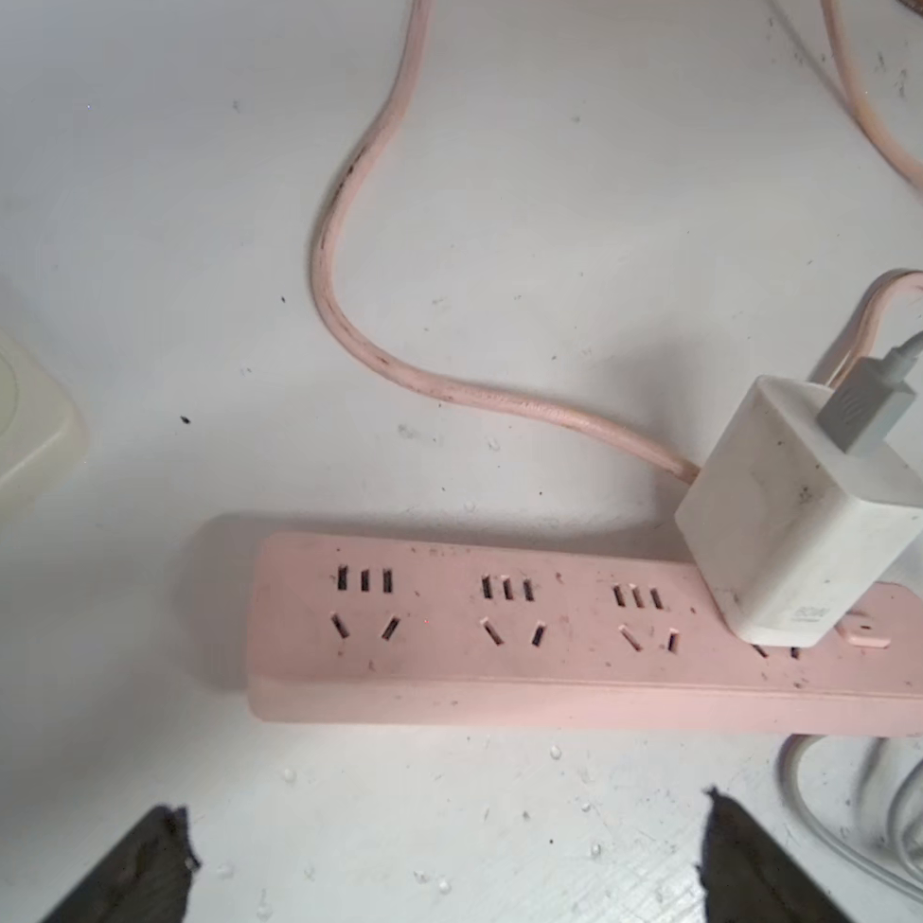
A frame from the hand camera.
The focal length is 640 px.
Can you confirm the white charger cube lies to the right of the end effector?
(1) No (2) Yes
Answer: (2)
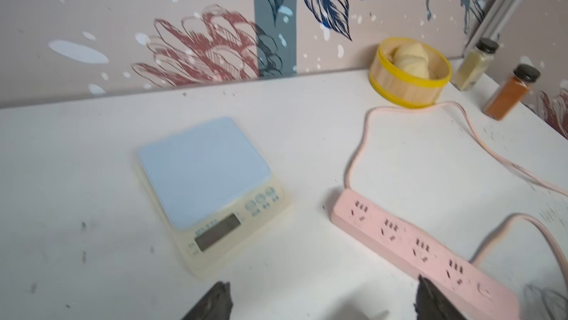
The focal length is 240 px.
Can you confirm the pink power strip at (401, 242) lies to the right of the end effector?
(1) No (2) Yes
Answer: (2)
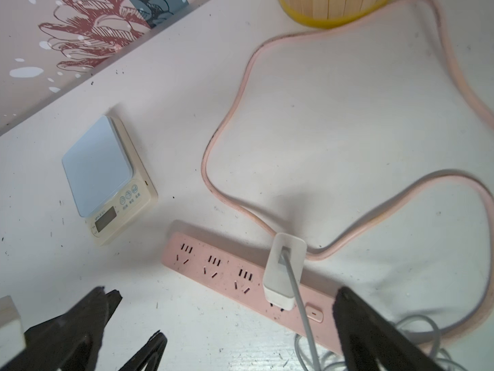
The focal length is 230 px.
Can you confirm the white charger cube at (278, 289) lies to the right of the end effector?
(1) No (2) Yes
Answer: (2)
